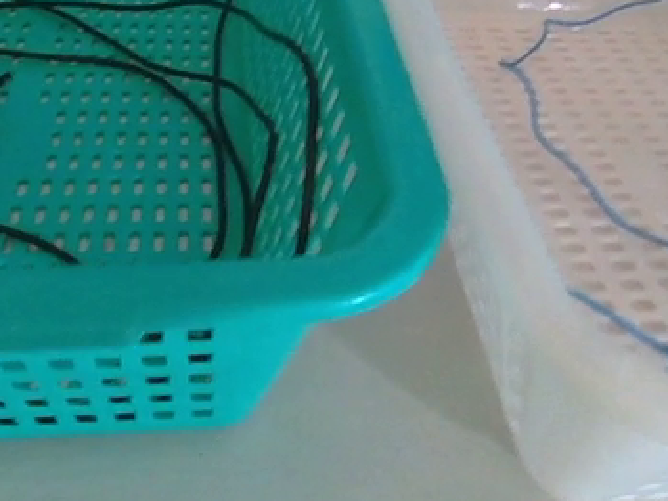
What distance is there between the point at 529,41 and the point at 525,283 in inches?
11.21

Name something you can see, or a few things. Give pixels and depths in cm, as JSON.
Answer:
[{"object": "teal basket", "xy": [75, 310], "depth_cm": 13.1}]

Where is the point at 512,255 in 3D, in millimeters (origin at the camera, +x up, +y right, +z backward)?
(-1, 35, -150)

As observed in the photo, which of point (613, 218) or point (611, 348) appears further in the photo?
point (613, 218)

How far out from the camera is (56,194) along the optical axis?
28.5 cm

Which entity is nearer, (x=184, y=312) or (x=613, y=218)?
(x=184, y=312)

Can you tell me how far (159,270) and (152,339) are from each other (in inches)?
1.28

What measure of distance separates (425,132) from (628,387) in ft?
0.234

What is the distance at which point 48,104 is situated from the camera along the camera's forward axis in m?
0.321

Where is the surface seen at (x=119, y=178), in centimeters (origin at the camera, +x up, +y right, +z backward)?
(2.9, -8.5, -29.4)

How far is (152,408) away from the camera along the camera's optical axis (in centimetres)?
19.9

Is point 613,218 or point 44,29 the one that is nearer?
point 613,218

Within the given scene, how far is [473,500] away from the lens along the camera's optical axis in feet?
0.735

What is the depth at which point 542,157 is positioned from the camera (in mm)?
327

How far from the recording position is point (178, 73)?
341 millimetres

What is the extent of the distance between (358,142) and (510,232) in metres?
0.046

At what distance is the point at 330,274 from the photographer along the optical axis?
13.9cm

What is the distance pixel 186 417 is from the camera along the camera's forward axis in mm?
211
